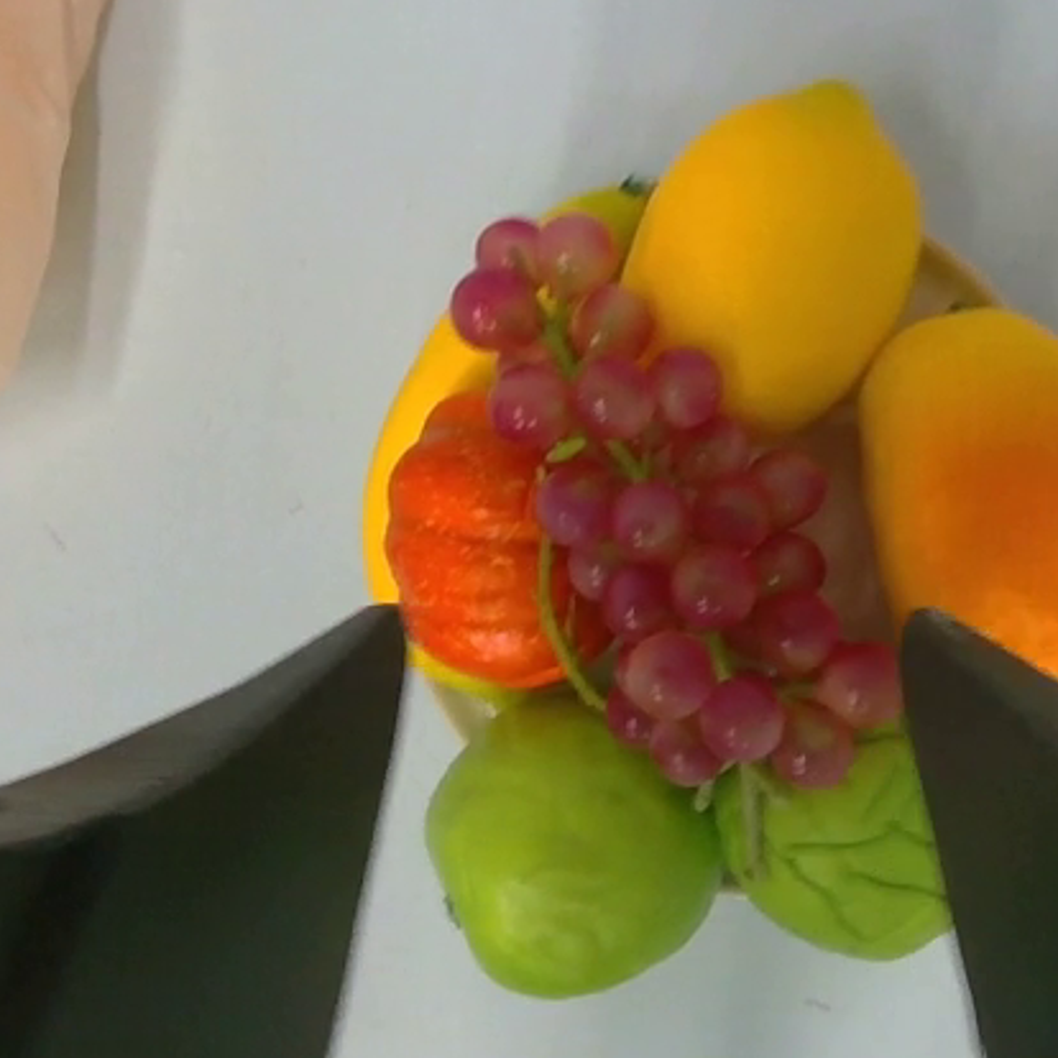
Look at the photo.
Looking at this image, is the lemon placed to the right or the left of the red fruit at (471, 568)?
Right

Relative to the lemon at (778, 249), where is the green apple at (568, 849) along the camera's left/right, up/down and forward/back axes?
1.9in left, 5.5in down, 0.8in forward

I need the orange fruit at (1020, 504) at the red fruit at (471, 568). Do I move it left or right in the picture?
Left

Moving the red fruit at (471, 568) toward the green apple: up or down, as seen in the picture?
Down

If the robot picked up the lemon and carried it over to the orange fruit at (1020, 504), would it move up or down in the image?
Down

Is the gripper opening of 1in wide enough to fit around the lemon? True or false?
False

